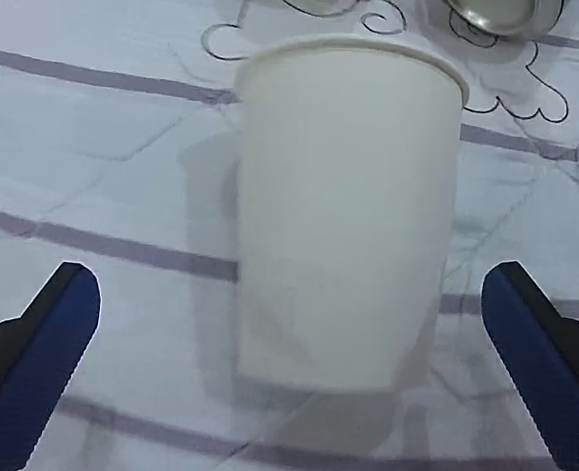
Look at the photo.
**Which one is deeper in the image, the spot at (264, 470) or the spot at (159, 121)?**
The spot at (159, 121).

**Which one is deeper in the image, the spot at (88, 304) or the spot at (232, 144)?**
The spot at (232, 144).

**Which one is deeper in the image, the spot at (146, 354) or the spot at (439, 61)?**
The spot at (146, 354).

